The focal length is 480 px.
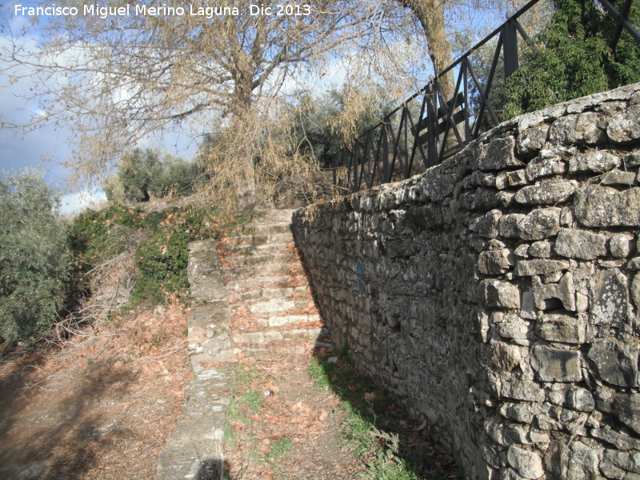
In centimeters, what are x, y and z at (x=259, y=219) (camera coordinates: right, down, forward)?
(-120, -41, 958)

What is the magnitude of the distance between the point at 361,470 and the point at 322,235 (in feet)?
12.4

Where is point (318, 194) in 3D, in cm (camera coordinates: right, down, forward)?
(-5, -108, 1132)

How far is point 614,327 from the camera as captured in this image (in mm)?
2055

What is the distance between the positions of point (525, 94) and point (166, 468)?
3773 millimetres

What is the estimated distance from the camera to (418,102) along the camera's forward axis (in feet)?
36.1

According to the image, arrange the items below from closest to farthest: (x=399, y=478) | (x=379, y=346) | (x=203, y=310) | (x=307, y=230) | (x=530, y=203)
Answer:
(x=530, y=203) → (x=399, y=478) → (x=379, y=346) → (x=203, y=310) → (x=307, y=230)

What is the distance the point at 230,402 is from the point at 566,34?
14.0 ft

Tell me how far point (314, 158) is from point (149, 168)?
1123 cm

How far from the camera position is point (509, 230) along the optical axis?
2461 mm

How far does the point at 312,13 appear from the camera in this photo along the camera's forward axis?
24.7 feet

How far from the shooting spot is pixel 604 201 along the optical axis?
2100 mm

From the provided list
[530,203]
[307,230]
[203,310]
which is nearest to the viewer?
[530,203]

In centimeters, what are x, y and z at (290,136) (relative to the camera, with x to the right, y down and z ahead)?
(-46, -159, 739)

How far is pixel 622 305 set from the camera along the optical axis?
2027mm

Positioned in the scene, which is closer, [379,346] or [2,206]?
[379,346]

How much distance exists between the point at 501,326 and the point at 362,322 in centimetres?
304

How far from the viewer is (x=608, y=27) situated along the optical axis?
2.79m

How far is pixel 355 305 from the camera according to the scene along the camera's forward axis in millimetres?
5645

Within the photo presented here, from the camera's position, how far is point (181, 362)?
6.47 metres

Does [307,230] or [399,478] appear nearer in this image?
[399,478]

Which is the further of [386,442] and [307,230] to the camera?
[307,230]

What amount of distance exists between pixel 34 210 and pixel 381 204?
6520 mm
